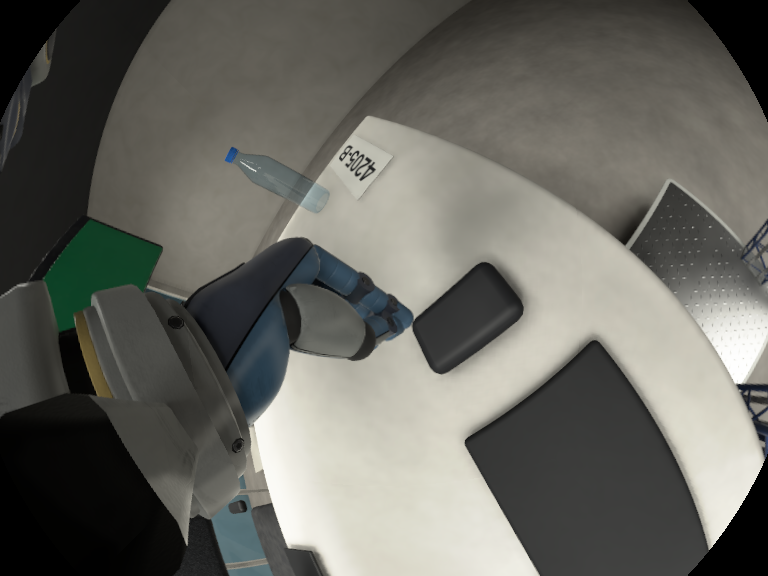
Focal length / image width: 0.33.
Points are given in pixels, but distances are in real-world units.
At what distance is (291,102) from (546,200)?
143.45 inches

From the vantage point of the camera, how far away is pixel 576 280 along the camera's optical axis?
177 millimetres

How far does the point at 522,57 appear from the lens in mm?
1106

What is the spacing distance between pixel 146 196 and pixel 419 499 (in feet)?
14.662

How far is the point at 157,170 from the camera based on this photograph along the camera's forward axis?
225.8cm

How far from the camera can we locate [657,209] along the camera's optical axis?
418 millimetres

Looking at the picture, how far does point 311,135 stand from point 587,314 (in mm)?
3791

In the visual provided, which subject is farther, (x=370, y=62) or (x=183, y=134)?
(x=370, y=62)

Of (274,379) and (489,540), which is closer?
(274,379)

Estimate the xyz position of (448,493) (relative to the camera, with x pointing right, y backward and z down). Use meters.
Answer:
(0.066, -0.192, 0.210)

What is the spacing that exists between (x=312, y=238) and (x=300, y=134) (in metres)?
3.299

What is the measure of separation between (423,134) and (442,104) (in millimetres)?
1698

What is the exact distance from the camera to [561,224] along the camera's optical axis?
0.197 metres

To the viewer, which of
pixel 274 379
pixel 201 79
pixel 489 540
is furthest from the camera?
pixel 201 79

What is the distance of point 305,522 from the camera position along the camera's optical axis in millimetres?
311

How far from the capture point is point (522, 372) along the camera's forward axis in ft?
0.626

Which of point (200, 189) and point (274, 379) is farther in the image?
point (200, 189)

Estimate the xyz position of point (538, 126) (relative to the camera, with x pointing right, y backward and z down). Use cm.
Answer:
(81.9, -96.6, -85.6)

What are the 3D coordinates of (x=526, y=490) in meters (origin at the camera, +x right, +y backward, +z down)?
(0.118, -0.137, 0.168)

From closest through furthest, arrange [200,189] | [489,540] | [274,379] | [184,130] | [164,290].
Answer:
[274,379], [489,540], [184,130], [200,189], [164,290]

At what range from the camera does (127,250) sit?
0.396m

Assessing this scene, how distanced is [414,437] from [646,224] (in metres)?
0.868

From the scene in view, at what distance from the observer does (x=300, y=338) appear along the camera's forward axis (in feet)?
0.258
